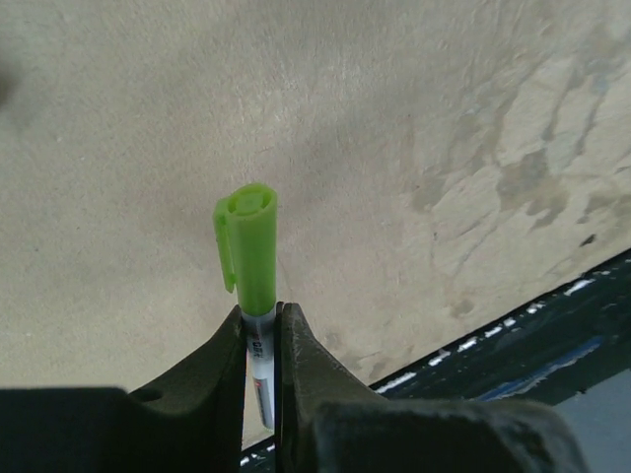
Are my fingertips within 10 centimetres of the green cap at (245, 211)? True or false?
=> true
